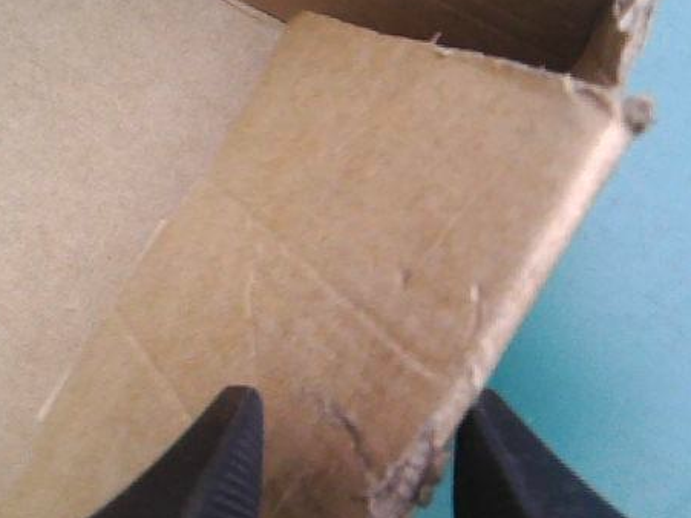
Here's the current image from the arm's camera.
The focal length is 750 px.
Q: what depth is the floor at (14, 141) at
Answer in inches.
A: Maybe 9.2 inches.
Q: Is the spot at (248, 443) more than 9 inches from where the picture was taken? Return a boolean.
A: false
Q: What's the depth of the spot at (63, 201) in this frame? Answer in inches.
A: Depth: 9.0 inches.
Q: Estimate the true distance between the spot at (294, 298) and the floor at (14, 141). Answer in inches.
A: About 5.2 inches apart.
